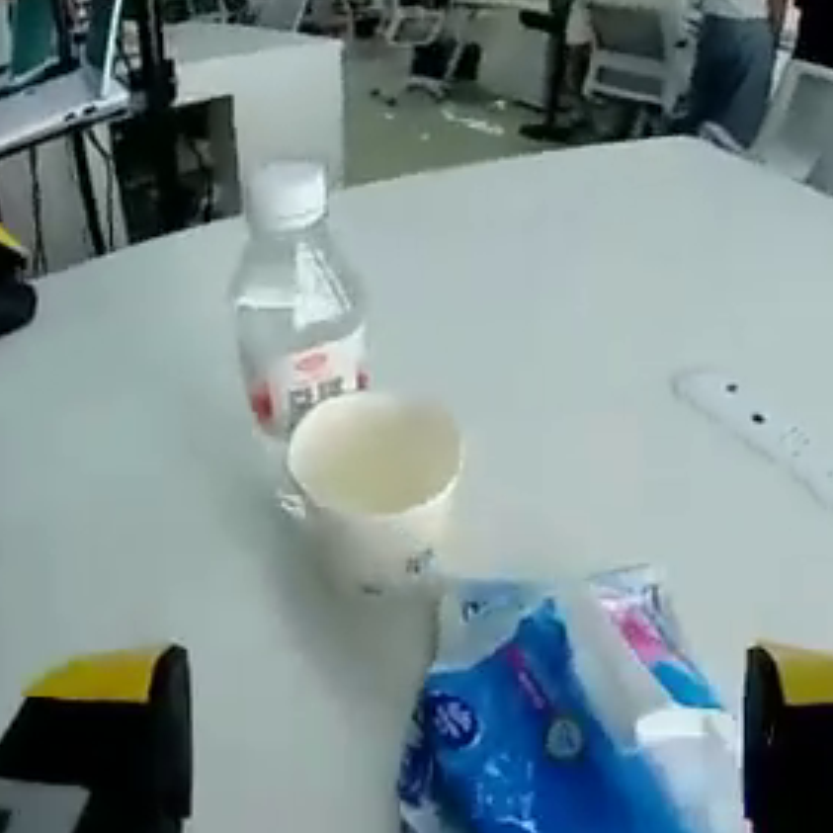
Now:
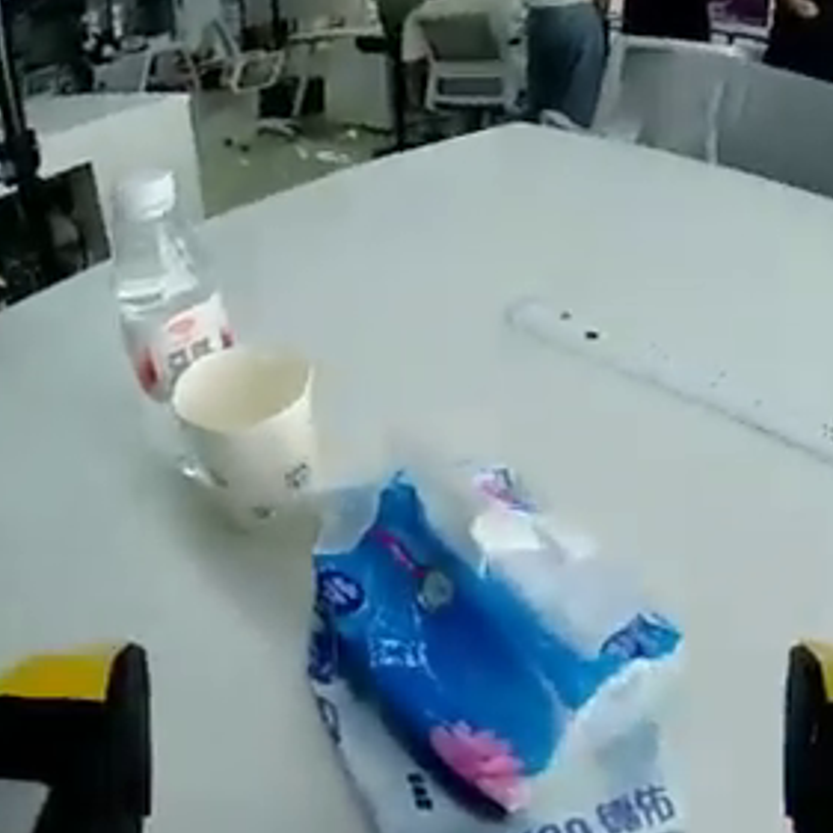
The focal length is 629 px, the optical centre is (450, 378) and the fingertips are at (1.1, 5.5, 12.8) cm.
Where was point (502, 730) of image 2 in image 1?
out of view
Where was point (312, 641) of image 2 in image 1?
[406, 754]
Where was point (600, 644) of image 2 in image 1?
out of view
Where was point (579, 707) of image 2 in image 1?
out of view
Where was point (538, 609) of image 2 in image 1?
[681, 806]
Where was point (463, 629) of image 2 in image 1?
[585, 792]
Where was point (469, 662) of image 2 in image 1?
[584, 830]
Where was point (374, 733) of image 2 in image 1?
out of view
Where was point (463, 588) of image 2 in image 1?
[596, 750]
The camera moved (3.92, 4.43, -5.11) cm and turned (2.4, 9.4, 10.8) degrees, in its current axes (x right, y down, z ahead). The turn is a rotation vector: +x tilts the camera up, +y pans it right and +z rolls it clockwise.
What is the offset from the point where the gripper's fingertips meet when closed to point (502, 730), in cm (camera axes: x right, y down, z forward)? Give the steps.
Match in image 1: out of view, so can't triangulate
Depth: about 19.1 cm
Right of the camera: about 1.8 cm
Down from the camera: about 12.1 cm
Offset = (right, down, depth) - fingertips = (1.8, 12.1, 19.1) - (1.1, 5.5, 12.8) = (0.7, 6.6, 6.3) cm
Between the fingers? no
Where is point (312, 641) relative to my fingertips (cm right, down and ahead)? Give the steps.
Match in image 1: (406, 754)
Lens distortion: too large to triangulate
Depth: about 25.7 cm
Right of the camera: about -6.1 cm
Down from the camera: about 11.7 cm
Offset = (right, down, depth) - fingertips = (-6.1, 11.7, 25.7) - (1.1, 5.5, 12.8) = (-7.2, 6.2, 12.9) cm
Between the fingers? no
